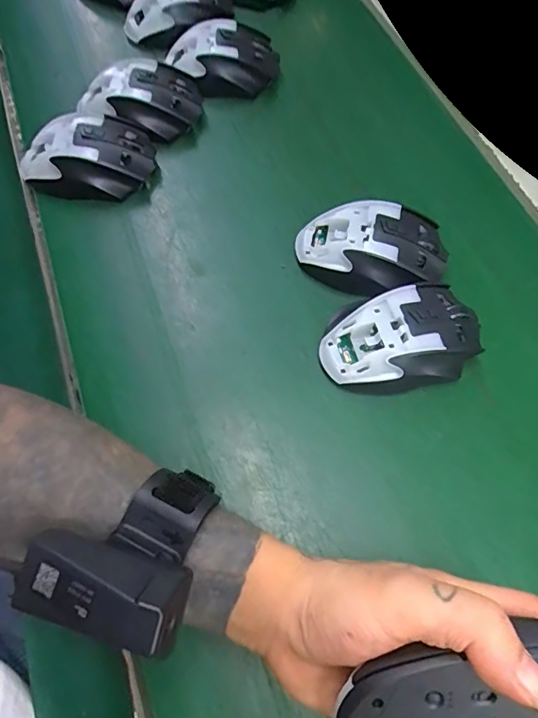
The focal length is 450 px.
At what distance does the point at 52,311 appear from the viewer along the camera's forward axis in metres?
0.361

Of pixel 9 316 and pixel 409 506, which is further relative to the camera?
pixel 9 316

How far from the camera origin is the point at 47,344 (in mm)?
366

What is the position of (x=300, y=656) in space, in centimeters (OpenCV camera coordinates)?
(1.4, 13.1, 20.0)

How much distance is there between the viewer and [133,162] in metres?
0.399

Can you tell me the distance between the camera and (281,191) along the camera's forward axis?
420 millimetres

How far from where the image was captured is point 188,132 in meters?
0.434

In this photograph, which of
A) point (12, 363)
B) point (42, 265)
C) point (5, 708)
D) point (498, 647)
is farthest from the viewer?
point (42, 265)

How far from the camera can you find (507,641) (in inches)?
6.18

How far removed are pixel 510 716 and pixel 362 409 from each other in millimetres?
183

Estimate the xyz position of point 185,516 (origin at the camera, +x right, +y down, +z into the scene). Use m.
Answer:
(-0.040, 0.075, 0.218)

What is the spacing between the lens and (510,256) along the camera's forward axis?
0.383 metres

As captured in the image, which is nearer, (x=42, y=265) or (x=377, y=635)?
(x=377, y=635)

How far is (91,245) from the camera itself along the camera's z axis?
378 mm

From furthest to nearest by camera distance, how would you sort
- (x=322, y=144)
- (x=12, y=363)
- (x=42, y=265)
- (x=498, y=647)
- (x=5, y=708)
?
1. (x=322, y=144)
2. (x=42, y=265)
3. (x=12, y=363)
4. (x=5, y=708)
5. (x=498, y=647)

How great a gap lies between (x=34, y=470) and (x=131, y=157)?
29.1cm

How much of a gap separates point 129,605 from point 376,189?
396 millimetres

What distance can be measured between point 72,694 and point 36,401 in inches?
6.23

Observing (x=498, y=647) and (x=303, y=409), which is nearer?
(x=498, y=647)

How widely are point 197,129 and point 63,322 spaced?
22.9cm

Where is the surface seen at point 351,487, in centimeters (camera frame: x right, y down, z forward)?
(5.5, 8.5, 30.3)

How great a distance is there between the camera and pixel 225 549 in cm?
21.7

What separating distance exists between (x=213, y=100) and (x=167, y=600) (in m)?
0.439
